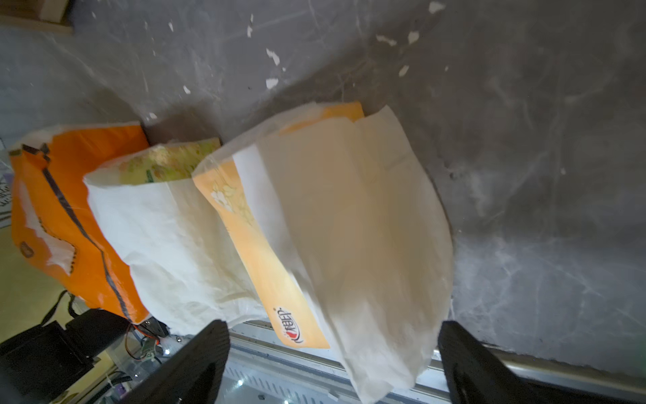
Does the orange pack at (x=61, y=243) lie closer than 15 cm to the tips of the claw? No.
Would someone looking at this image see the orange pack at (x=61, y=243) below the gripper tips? No.
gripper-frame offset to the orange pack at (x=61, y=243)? 22.2 cm left / 2.3 cm down / 8.9 cm forward.
